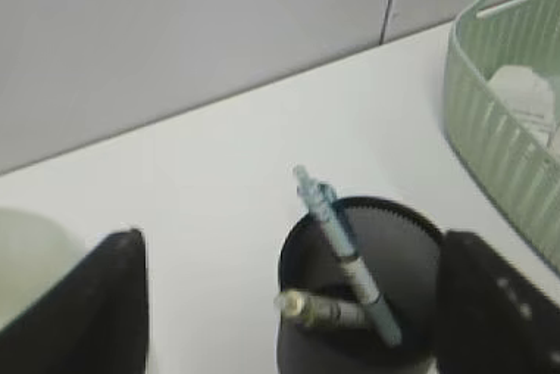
right shift needed to reach the blue pen? True or false? -> True
How far is it, along the gripper's heading, from the fingertips to the blue pen, in cm? Reply in plain English. -> About 15.4 centimeters along the axis.
